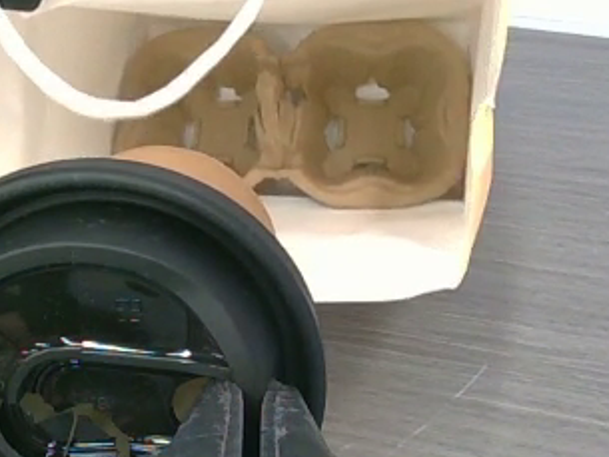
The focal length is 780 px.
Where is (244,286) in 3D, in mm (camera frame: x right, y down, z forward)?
(-11, 11, 141)

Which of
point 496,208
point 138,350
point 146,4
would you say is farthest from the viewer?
point 496,208

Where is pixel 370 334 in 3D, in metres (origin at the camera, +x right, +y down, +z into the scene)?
(0.038, 0.062, 0.457)

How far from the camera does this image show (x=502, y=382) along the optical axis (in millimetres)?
433

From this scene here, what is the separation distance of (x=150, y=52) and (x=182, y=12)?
5.3 centimetres

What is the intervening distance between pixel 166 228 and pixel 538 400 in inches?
13.31

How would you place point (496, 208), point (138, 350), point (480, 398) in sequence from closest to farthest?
1. point (138, 350)
2. point (480, 398)
3. point (496, 208)

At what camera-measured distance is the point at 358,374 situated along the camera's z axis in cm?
44.1

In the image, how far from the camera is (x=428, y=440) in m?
0.413

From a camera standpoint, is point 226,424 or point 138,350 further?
point 138,350

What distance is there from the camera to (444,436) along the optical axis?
0.415 metres

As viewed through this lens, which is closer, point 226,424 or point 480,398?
point 226,424

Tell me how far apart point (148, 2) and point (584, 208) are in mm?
326

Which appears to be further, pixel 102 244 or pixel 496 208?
pixel 496 208

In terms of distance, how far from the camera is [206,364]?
13.8 centimetres

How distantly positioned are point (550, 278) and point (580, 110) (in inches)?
5.87

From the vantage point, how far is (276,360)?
0.143 m

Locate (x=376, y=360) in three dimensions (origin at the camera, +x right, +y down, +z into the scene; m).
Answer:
(0.041, 0.076, 0.446)

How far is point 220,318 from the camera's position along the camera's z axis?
0.437ft

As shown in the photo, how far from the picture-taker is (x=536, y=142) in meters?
0.547

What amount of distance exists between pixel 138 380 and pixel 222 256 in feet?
0.092

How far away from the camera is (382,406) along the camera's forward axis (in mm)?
427

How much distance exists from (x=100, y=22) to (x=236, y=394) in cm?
24.4
